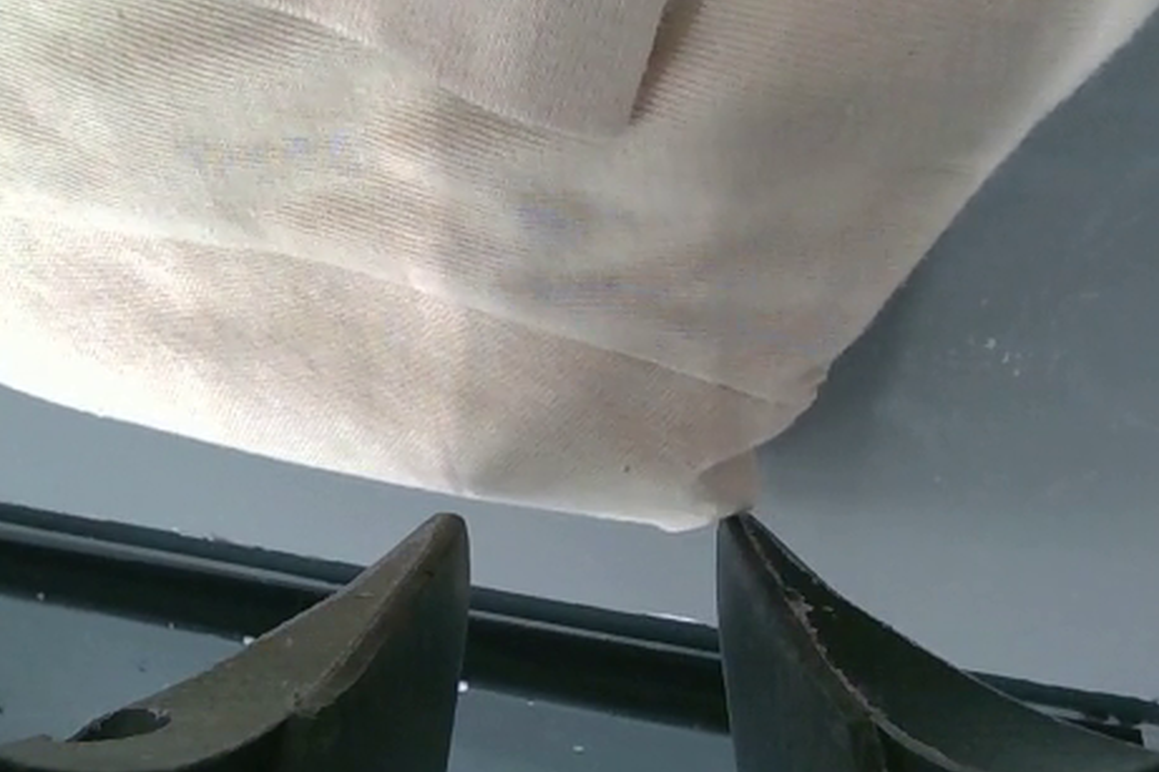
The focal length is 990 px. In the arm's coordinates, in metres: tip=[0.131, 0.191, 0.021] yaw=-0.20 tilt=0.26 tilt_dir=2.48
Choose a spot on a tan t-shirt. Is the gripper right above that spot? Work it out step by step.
Tan t-shirt: pixel (483, 139)
Where the gripper would land: (591, 531)
Error right in the image ≈ -0.013 m
Error up in the image ≈ 0.063 m
Image right, in the arm's axes = (cos(yaw), sin(yaw)) = (cos(-0.20), sin(-0.20)) = (0.980, -0.199)
Image up, in the arm's axes = (-sin(yaw), cos(yaw)) = (0.199, 0.980)
Move = error right × image right + error up × image up = -0.013 × (0.980, -0.199) + 0.063 × (0.199, 0.980) = (0.000, 0.064) m
New position = tip + move = (0.131, 0.191) + (0.000, 0.064) = (0.131, 0.255) m
Distance to move = √(0.000² + 0.064²) = 0.064 m
Lined up (within 0.02 m)? 0.064 ≥ 0.02, so no
